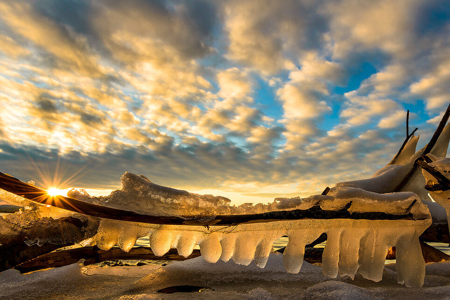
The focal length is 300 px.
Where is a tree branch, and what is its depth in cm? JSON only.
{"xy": [428, 145], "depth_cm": 96.4}
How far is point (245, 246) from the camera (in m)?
0.709
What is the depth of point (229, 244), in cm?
71.0
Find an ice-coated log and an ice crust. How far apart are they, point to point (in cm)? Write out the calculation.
Ice-coated log: pixel (404, 168), depth: about 94.0 cm
Ice crust: pixel (261, 238), depth: about 71.2 cm
Offset in the image plane: about 48.3 cm
Depth offset = 94.0 - 71.2 = 22.8 cm
Distance = sqrt(offset in the image plane^2 + depth offset^2) = sqrt(48.3^2 + 22.8^2) = 53.4 cm
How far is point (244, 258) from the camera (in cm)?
70.2
